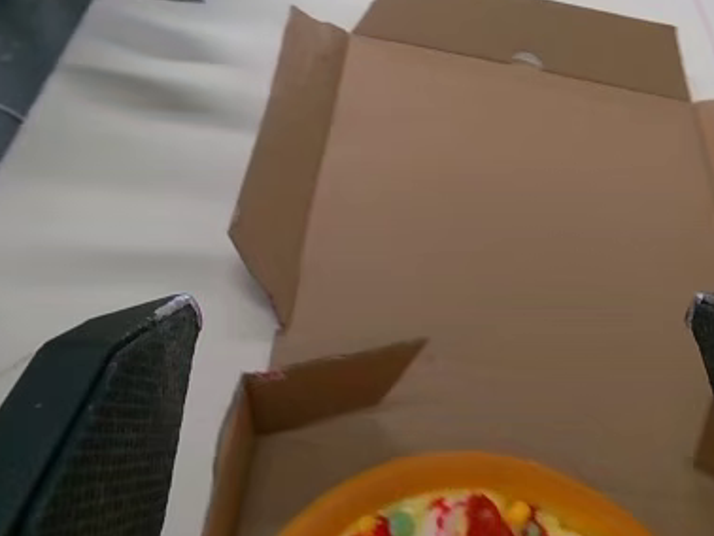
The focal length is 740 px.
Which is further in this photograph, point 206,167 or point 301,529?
point 206,167

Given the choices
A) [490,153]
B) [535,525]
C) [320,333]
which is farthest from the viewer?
[490,153]

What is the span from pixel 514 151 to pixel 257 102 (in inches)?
5.19

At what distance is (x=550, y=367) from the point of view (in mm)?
298

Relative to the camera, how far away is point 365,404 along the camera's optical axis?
0.28 meters

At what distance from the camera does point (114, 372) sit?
0.07 meters

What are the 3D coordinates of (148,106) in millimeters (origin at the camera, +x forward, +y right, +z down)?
(358, -100, -77)

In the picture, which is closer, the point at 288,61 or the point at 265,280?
the point at 265,280

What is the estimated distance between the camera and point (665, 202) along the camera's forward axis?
366mm

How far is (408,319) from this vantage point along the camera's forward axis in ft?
1.00

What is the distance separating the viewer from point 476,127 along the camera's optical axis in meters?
0.38

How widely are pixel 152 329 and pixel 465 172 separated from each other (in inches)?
11.48

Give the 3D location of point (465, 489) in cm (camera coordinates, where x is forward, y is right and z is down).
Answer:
(23.9, 3.5, 7.1)

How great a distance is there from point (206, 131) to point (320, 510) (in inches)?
7.62

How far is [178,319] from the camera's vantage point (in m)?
0.10

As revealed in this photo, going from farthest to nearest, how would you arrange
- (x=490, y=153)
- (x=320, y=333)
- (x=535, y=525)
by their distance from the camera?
(x=490, y=153) > (x=320, y=333) > (x=535, y=525)

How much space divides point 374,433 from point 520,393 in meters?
0.06

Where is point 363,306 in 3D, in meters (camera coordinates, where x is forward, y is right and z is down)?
(0.304, 0.003, 0.016)

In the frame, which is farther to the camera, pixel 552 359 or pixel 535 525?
pixel 552 359

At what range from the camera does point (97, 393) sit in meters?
0.07

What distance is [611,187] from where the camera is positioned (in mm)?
368

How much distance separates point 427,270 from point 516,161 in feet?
0.29

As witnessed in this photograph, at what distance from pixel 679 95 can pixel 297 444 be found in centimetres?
30.9
